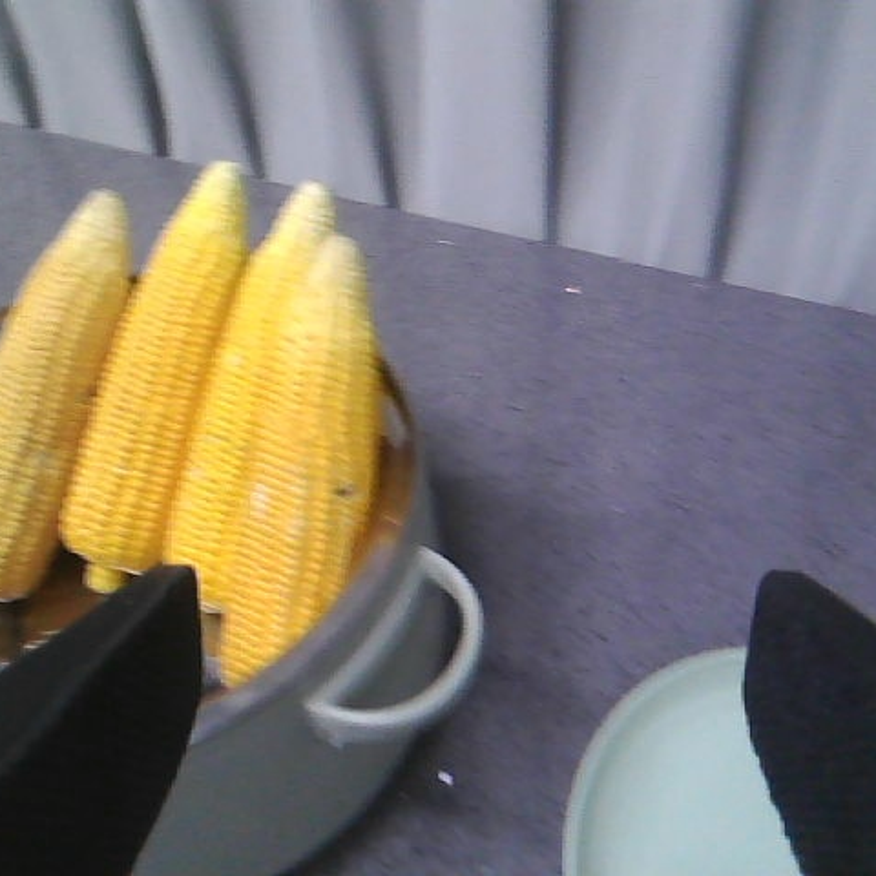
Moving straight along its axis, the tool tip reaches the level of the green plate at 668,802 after 19.7 cm.
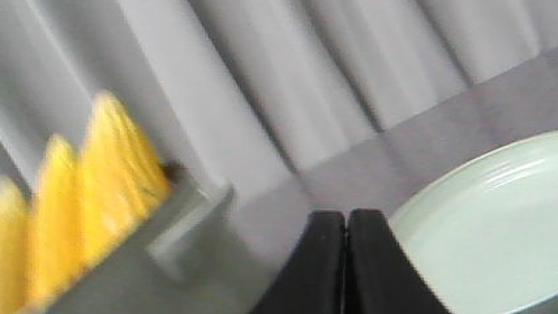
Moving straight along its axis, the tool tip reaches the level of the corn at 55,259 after 29.2 cm.
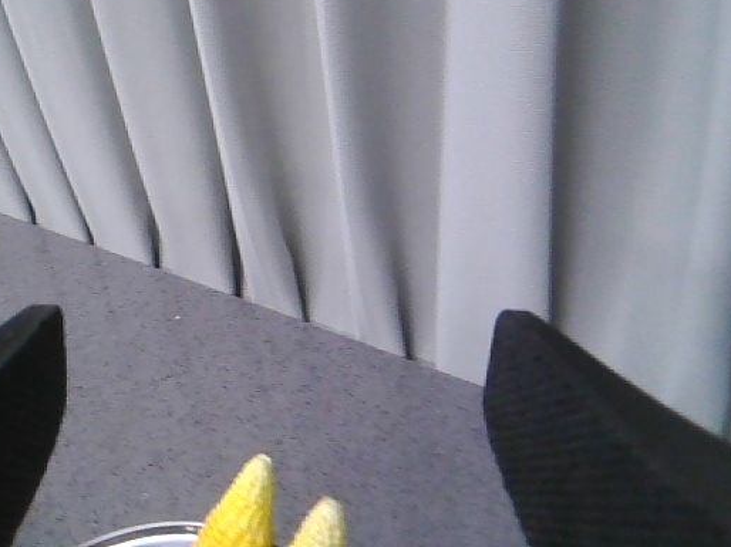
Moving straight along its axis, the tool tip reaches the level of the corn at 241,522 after 17.5 cm.
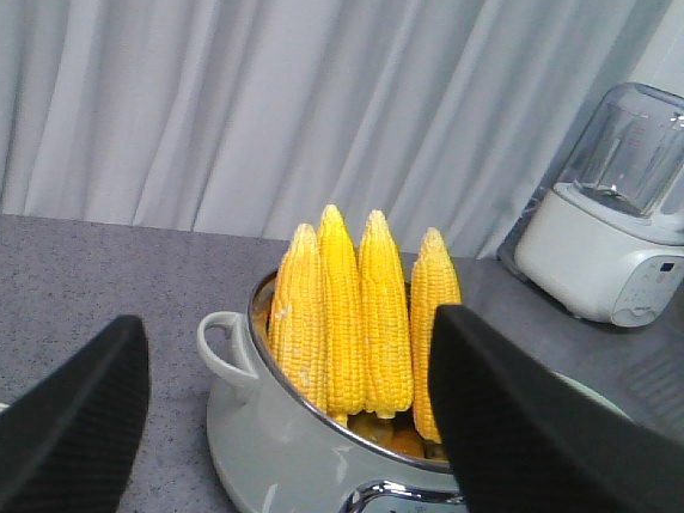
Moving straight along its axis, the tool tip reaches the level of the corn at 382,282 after 36.2 cm.
